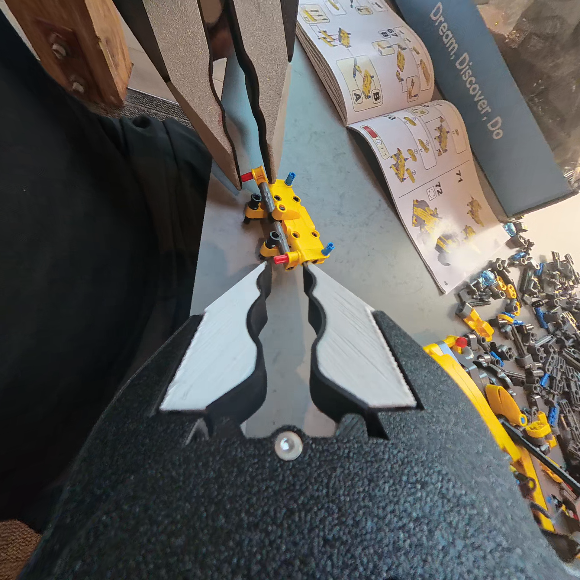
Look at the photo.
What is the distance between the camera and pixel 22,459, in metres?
0.157 m
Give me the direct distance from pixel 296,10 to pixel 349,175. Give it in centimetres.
11.1 cm
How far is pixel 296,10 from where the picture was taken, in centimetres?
12.8 cm
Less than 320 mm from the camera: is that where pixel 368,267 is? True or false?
True
